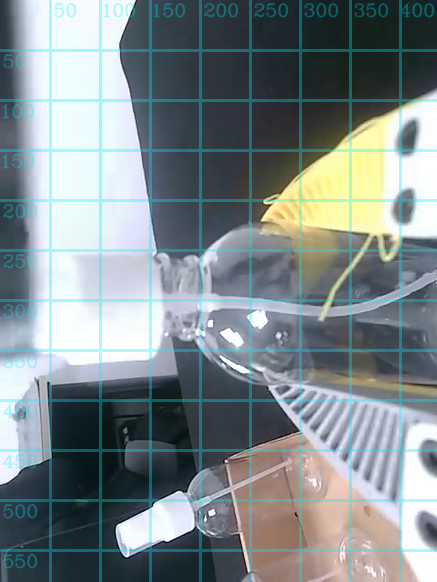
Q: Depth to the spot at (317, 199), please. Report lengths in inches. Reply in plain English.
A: The camera depth at the spot at (317, 199) is 4 inches.
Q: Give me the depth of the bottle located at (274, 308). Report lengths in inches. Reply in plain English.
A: Along the camera's viewing axis, the bottle located at (274, 308) is 4 inches out.
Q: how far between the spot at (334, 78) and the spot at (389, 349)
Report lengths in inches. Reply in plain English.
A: From the spot at (334, 78) to the spot at (389, 349) it is 10 inches.
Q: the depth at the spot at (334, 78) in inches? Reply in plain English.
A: The camera sees the spot at (334, 78) at a depth of 12 inches.
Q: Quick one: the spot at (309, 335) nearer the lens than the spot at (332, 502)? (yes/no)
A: yes
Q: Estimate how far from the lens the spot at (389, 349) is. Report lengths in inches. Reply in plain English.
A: In camera coordinates, the spot at (389, 349) has a depth of 4 inches.
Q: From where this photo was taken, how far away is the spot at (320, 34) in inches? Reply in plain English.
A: Relative to the camera, the spot at (320, 34) sits at a depth of 12 inches.
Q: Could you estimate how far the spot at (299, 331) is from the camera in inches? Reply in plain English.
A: Along the camera's viewing axis, the spot at (299, 331) is 4 inches out.
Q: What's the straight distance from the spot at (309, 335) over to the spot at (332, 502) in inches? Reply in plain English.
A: Straight-line distance, the spot at (309, 335) to the spot at (332, 502): 10 inches.
